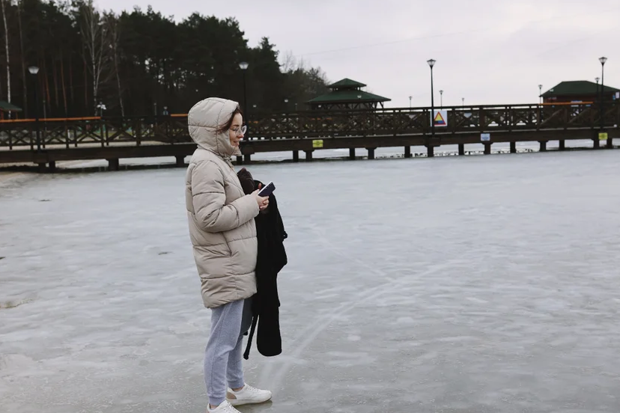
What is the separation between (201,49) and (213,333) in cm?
7453

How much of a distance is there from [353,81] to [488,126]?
20.3 m

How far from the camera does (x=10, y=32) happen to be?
62771mm

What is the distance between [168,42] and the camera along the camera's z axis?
7825 cm

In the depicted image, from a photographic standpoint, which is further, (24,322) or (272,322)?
(24,322)

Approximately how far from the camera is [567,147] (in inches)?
1573

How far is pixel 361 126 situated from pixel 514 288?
28464mm

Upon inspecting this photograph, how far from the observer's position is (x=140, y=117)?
32.8m

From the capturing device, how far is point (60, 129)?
32476mm

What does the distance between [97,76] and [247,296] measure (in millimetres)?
61982

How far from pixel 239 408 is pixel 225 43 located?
7700 cm

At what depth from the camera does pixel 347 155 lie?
39.4 metres

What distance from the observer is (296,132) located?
34559mm

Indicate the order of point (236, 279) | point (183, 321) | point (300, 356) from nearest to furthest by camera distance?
1. point (236, 279)
2. point (300, 356)
3. point (183, 321)

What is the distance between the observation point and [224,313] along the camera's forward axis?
3.74m

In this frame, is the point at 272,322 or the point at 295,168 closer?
the point at 272,322

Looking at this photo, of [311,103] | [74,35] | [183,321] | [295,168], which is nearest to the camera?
[183,321]

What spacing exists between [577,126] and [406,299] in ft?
114

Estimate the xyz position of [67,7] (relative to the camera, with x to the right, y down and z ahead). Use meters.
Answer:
(-24.47, -20.08, 77.89)

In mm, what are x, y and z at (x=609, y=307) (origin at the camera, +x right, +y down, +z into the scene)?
(2384, 806, 6032)

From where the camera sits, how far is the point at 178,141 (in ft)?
112

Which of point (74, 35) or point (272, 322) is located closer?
point (272, 322)

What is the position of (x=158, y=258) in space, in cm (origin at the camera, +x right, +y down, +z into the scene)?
(-179, 61, 903)
